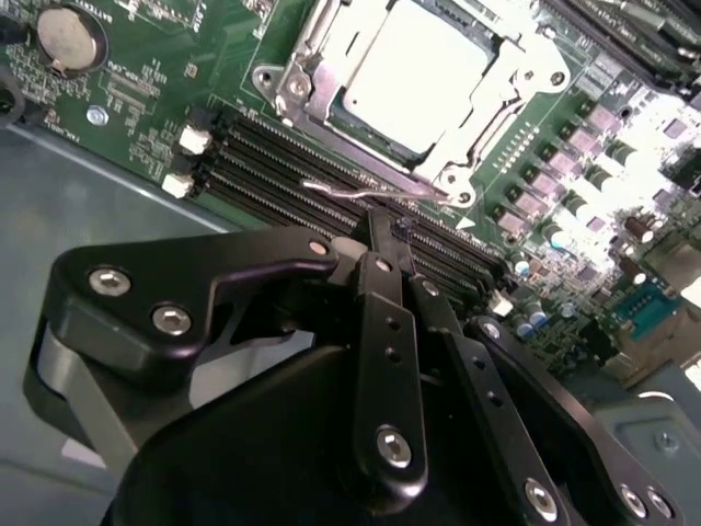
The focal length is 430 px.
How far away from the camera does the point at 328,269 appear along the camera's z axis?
108mm

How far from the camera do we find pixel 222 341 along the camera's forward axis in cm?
9.6

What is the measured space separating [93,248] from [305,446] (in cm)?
5.0

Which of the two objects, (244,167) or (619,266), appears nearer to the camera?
(244,167)

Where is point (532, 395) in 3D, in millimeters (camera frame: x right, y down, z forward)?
(43, 32, 101)

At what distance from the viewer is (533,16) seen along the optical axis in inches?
5.90

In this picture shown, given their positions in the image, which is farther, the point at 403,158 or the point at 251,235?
the point at 403,158

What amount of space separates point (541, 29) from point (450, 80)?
3.6cm

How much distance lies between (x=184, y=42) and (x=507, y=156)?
13.2 cm

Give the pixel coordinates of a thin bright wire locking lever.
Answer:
(363, 191)

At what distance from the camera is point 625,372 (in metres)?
0.204

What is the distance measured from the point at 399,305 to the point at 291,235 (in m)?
0.032

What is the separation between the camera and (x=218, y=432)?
62 mm

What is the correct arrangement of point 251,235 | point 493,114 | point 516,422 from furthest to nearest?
point 493,114
point 251,235
point 516,422

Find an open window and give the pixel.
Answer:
(515, 110)

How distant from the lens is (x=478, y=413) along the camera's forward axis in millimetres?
78

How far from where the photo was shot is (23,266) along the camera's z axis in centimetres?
20.8

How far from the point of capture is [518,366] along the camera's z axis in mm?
108

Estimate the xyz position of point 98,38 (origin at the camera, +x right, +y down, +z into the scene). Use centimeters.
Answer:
(-9.0, -8.0, 15.4)
